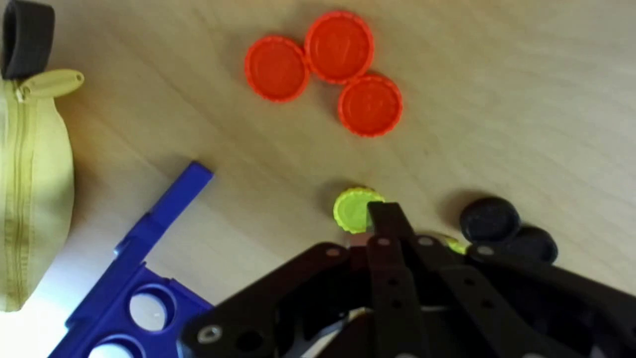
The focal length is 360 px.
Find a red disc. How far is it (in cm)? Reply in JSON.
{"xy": [369, 103], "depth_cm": 17.7}
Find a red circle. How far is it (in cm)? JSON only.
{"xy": [277, 70], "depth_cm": 17.5}
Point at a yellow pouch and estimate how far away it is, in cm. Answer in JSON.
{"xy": [36, 168], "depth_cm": 21.0}
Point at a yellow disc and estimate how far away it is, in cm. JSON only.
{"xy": [350, 207], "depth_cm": 21.3}
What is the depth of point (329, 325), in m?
0.120
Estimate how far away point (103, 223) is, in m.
0.264
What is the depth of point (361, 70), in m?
0.169
